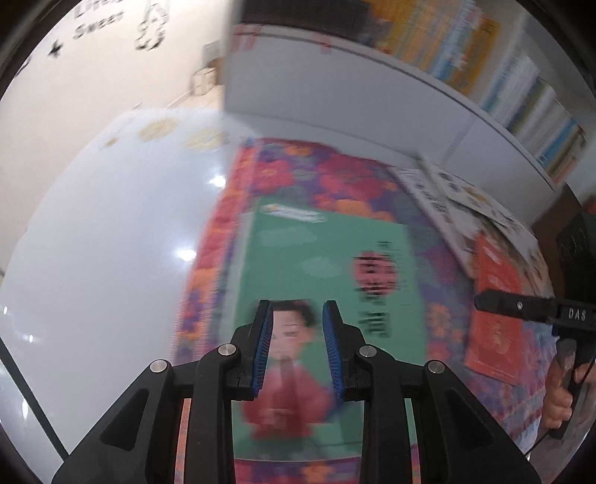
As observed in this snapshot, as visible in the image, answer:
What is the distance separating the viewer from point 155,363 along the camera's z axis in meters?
0.06

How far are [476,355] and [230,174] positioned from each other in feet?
1.29

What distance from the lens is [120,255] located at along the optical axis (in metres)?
0.19

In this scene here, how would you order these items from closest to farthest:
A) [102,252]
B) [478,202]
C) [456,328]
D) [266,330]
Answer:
[266,330], [102,252], [456,328], [478,202]

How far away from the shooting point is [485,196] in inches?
16.10

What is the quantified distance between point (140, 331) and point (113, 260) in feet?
0.29

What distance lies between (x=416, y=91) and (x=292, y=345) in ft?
1.48

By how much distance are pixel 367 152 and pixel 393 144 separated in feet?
0.29

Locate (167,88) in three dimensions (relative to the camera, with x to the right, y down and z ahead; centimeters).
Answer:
(-113.6, -143.0, 142.8)

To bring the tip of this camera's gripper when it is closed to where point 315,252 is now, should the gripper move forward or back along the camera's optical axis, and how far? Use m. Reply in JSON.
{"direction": "forward", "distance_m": 0.063}

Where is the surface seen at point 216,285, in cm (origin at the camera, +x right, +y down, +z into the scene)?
(-7.0, 3.3, 19.6)

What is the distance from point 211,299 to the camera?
18.8cm

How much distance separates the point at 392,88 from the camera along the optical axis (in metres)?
0.31

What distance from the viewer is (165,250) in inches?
8.14

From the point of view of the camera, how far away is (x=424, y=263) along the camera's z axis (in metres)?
0.26

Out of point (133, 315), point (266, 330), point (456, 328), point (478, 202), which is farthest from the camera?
point (478, 202)

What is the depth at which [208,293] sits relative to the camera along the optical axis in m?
0.19

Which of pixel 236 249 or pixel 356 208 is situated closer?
pixel 236 249

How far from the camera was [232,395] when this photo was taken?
6.4cm

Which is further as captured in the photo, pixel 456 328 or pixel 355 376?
pixel 456 328

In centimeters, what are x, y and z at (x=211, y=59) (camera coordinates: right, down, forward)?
(-97.1, -220.1, 184.9)

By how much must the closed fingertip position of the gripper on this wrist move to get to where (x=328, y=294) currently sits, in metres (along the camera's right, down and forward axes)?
(0.026, 0.001, 0.045)

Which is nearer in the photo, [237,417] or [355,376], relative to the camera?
[355,376]

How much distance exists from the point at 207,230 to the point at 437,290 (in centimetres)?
27.4

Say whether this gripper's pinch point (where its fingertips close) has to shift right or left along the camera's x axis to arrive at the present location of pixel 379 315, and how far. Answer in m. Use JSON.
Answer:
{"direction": "right", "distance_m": 0.069}

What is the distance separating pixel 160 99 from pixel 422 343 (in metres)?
2.25

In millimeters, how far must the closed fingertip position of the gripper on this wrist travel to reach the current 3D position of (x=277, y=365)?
47
